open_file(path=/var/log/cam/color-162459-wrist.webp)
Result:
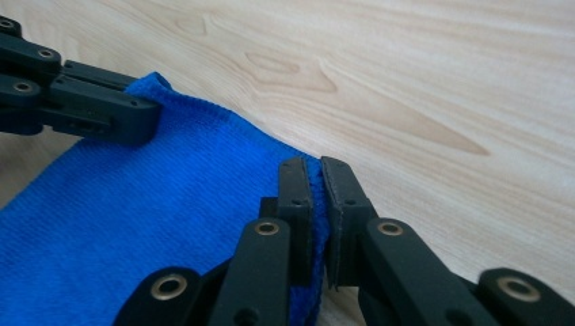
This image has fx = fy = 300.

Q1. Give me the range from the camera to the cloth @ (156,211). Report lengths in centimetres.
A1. 11.0

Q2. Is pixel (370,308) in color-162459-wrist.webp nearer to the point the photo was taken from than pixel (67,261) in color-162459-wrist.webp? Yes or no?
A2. yes

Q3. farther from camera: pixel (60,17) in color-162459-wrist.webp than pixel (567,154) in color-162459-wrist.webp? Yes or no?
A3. yes

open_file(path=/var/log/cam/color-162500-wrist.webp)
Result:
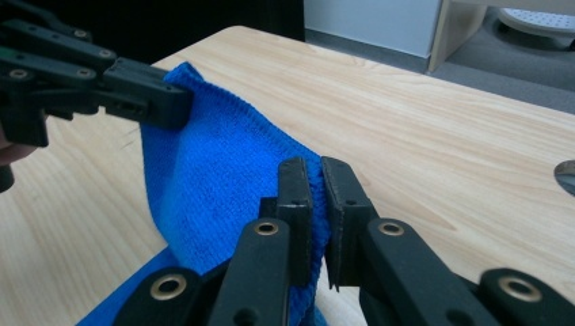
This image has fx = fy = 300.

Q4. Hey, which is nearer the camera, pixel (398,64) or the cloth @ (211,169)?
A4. cloth @ (211,169)

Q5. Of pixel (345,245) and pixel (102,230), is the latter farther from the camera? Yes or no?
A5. yes

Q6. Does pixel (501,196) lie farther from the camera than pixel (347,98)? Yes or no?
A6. no

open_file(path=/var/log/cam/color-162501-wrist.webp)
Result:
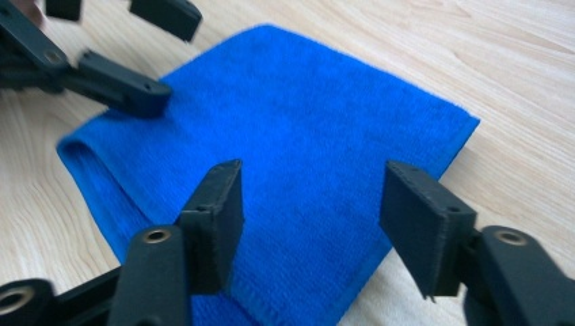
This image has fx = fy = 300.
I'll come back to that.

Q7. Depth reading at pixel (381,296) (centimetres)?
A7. 11.9

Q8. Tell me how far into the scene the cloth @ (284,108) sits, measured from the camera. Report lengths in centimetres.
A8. 15.5

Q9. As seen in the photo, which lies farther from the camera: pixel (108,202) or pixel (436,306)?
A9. pixel (108,202)

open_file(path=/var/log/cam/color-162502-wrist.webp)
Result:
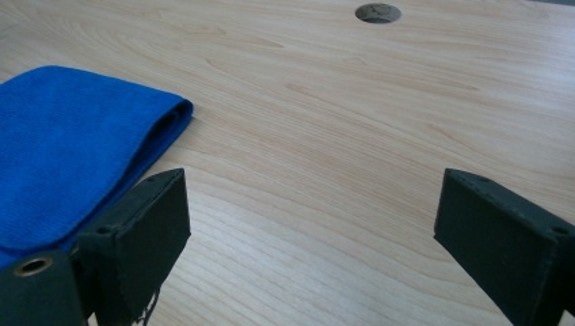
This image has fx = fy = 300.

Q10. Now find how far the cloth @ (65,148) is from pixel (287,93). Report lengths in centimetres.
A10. 16.6

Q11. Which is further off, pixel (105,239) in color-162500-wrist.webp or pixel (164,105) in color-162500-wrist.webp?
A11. pixel (105,239) in color-162500-wrist.webp

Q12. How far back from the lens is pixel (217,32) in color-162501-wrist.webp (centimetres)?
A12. 23.8

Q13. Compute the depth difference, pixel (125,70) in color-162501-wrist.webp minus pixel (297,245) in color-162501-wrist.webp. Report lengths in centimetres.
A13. 2.0

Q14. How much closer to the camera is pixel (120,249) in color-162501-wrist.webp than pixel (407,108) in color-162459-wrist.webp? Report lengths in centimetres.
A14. 2.8

